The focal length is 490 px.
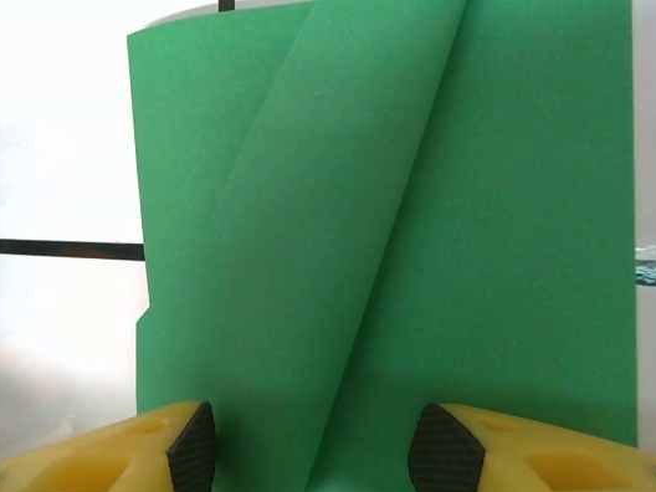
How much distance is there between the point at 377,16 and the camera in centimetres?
8.3

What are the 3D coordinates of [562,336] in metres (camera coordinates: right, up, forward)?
(0.038, -0.014, 0.079)

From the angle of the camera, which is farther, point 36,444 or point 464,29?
point 36,444

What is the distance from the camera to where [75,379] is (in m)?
0.117

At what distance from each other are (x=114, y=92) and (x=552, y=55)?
8.7 cm

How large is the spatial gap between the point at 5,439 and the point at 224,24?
11.9 centimetres

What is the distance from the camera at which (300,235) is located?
8.9cm

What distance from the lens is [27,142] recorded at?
117 mm

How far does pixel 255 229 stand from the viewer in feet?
0.303

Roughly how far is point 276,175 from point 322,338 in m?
0.031

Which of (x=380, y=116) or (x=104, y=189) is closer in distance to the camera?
(x=380, y=116)

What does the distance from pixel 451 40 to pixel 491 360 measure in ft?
0.175

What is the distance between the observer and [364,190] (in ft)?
0.281

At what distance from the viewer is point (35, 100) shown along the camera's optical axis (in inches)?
4.52

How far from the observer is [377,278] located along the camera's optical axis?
8.9 centimetres

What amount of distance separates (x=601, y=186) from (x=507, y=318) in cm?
2.5

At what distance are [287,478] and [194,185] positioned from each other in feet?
0.202

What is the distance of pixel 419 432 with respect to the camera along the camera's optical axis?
0.290ft

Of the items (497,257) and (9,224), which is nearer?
(497,257)

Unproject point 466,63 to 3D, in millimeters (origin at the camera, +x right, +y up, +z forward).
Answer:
(23, 30, 81)

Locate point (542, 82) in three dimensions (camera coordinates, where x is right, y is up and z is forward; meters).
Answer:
(0.034, 0.026, 0.078)
